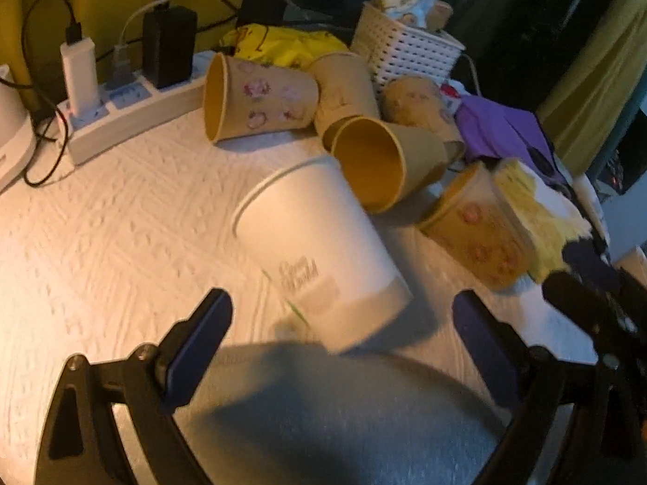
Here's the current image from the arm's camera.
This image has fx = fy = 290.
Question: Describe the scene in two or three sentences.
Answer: A dark gripper reaches over a table with a textured white covering, where a white cup lies between its fingers. Several brownish cups with floral prints lie behind it, near a white woven basket and something purple. A power strip with plugs and cables sits at the upper left.

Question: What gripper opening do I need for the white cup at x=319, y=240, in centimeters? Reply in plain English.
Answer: My estimate is 5.5 cm.

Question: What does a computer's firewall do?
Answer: It monitors network traffic and blocks connections that its rules don't allow.

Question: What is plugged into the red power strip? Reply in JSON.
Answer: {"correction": "The power strip is white, not red", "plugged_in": ["a white plug or adapter", "a black plug or adapter"]}

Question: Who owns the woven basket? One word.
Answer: Unknown

